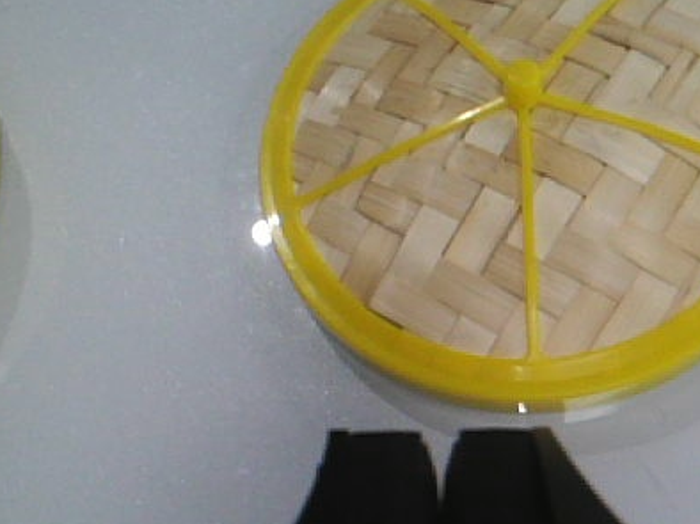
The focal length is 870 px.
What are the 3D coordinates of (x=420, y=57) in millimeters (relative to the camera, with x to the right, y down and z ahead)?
(28, -82, 352)

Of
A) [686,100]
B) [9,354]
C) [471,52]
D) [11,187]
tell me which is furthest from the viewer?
[11,187]

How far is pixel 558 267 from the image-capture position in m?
0.30

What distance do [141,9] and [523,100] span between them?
214 millimetres

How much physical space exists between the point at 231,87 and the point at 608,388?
0.720ft

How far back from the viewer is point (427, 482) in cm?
10.4

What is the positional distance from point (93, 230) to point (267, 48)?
0.12m

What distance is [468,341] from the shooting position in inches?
12.10

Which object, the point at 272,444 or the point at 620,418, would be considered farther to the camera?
the point at 272,444

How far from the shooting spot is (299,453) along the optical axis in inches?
12.76

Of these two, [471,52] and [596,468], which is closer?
[596,468]

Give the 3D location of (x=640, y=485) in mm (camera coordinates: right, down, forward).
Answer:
(100, 77, 295)

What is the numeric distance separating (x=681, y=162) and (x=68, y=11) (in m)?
0.30

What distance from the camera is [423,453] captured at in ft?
0.36

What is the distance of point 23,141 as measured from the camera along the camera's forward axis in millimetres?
416

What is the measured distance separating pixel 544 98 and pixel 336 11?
0.12m

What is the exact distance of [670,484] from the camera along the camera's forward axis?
11.56 inches

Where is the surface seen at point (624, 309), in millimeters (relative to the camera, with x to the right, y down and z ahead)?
(96, 17, 299)

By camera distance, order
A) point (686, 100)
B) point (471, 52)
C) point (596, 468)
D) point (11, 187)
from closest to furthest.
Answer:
point (596, 468)
point (686, 100)
point (471, 52)
point (11, 187)

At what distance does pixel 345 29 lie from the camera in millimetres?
382

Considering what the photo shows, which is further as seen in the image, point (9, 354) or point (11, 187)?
point (11, 187)

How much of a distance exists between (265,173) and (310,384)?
0.290 ft

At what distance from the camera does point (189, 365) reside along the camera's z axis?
0.35 meters
